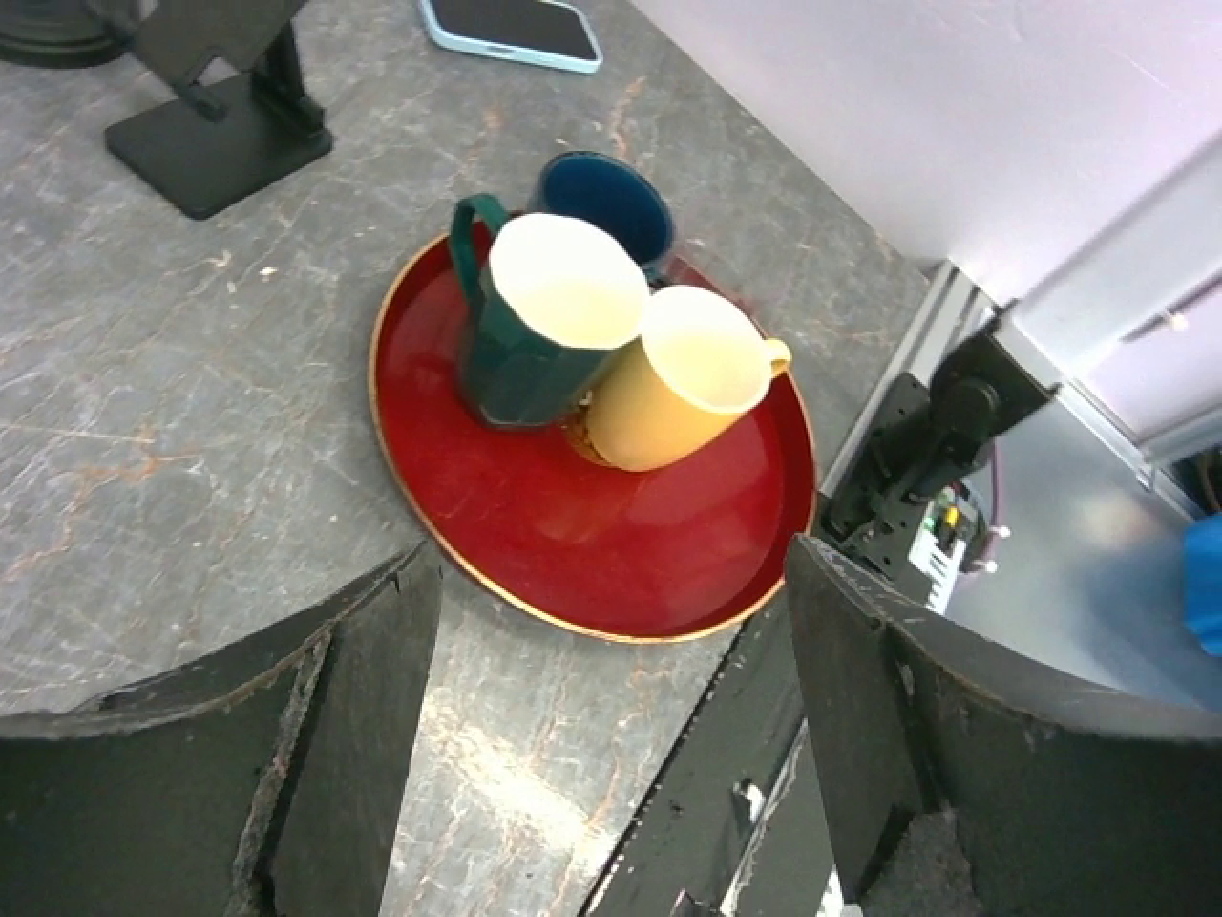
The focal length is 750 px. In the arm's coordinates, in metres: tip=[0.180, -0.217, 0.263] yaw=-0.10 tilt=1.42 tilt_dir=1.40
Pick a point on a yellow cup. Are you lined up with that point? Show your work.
Yellow cup: at (697, 367)
Spot straight below the gripper: (401, 747)
Error right in the image: about 0.111 m
Error up in the image: about 0.182 m
Image right, in the arm's axes = (cos(yaw), sin(yaw)) = (cos(-0.10), sin(-0.10)) = (0.995, -0.100)
Image up, in the arm's axes = (-sin(yaw), cos(yaw)) = (0.100, 0.995)
Move = error right * image right + error up * image up = 0.111 * (0.995, -0.100) + 0.182 * (0.100, 0.995) = (0.129, 0.170) m
Goal = tip + move = (0.180, -0.217) + (0.129, 0.170) = (0.309, -0.047) m
Length of the move = sqrt(0.129^2 + 0.170^2) = 0.213 m
Lined up (within 0.02 m)? 0.213 >= 0.02, so no
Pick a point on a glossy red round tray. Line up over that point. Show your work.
Glossy red round tray: at (669, 553)
Spot straight below the gripper: (401, 747)
Error right in the image: about 0.145 m
Error up in the image: about 0.123 m
Image right, in the arm's axes = (cos(yaw), sin(yaw)) = (cos(-0.10), sin(-0.10)) = (0.995, -0.100)
Image up, in the arm's axes = (-sin(yaw), cos(yaw)) = (0.100, 0.995)
Move = error right * image right + error up * image up = 0.145 * (0.995, -0.100) + 0.123 * (0.100, 0.995) = (0.157, 0.108) m
Goal = tip + move = (0.180, -0.217) + (0.157, 0.108) = (0.337, -0.109) m
Length of the move = sqrt(0.157^2 + 0.108^2) = 0.191 m
Lined up before the move (within 0.02 m)? 0.191 >= 0.02, so no
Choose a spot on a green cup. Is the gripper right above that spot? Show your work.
Green cup: at (558, 300)
Spot straight below the gripper: (401, 747)
Error right in the image: about 0.028 m
Error up in the image: about 0.188 m
Image right, in the arm's axes = (cos(yaw), sin(yaw)) = (cos(-0.10), sin(-0.10)) = (0.995, -0.100)
Image up, in the arm's axes = (-sin(yaw), cos(yaw)) = (0.100, 0.995)
Move = error right * image right + error up * image up = 0.028 * (0.995, -0.100) + 0.188 * (0.100, 0.995) = (0.047, 0.184) m
Goal = tip + move = (0.180, -0.217) + (0.047, 0.184) = (0.227, -0.033) m
Length of the move = sqrt(0.047^2 + 0.184^2) = 0.190 m
Lined up (within 0.02 m)? 0.190 >= 0.02, so no
